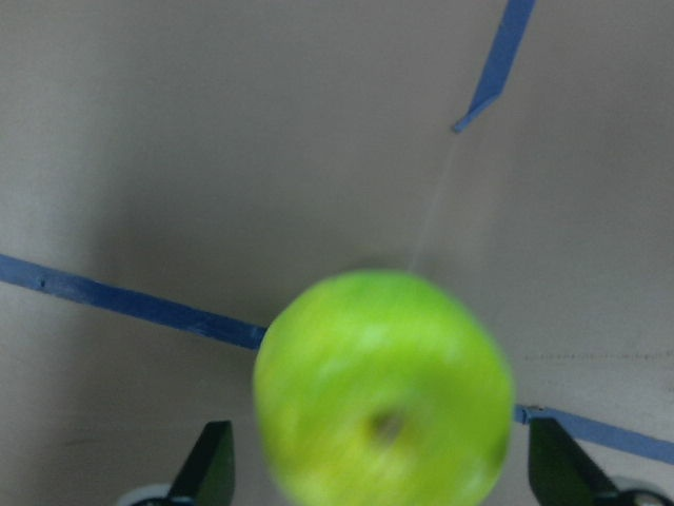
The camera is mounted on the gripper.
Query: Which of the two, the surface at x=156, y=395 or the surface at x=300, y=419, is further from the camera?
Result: The surface at x=156, y=395
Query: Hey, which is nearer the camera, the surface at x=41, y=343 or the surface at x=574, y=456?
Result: The surface at x=574, y=456
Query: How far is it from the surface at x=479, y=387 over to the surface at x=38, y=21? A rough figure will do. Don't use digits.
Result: Twenty centimetres
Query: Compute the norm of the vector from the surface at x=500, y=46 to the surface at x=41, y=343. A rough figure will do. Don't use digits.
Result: Twenty-one centimetres
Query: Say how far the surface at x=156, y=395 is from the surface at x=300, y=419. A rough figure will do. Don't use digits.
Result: Seven centimetres
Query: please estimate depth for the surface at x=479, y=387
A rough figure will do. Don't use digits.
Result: Seventeen centimetres
